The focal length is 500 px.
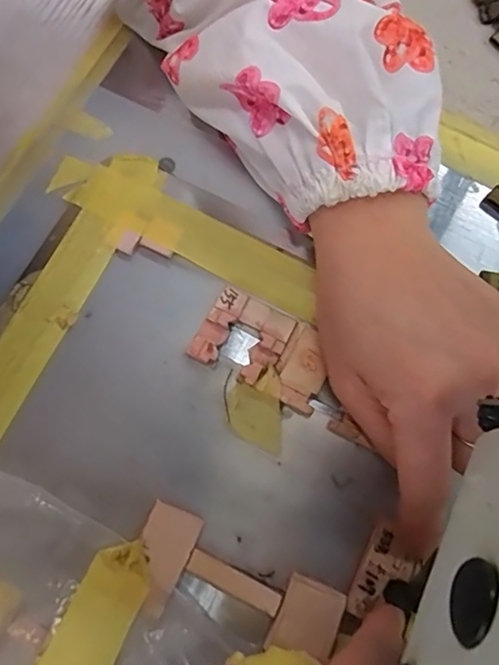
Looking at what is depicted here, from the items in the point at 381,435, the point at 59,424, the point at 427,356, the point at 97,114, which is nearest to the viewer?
the point at 427,356

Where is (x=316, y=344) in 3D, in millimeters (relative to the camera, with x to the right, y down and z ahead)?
(30, 5, 226)

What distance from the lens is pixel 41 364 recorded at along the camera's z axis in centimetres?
22.4

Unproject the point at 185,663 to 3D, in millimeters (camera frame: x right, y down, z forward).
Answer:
(-24, 122, 198)

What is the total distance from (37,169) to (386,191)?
0.557 feet

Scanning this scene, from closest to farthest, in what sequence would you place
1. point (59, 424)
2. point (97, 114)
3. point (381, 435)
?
1. point (381, 435)
2. point (59, 424)
3. point (97, 114)

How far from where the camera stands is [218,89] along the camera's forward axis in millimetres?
205

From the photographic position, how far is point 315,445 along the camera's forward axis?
22.1 cm

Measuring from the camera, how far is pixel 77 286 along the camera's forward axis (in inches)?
9.01

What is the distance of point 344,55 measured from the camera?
7.12 inches

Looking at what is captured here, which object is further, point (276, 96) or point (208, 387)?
point (208, 387)

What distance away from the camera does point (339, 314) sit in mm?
191

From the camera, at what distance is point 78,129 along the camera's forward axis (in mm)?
248

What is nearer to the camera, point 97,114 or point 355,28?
point 355,28

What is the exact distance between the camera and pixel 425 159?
193 millimetres

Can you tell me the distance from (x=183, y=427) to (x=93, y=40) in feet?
0.71

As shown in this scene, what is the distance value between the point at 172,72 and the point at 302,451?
0.17m

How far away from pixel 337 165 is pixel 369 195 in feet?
0.06

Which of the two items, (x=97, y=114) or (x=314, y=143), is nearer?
(x=314, y=143)

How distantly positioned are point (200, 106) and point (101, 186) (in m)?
0.06

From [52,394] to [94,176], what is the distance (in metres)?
0.10

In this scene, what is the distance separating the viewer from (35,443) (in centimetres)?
22.0

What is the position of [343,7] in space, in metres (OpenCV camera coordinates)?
(0.035, -0.119, 0.176)
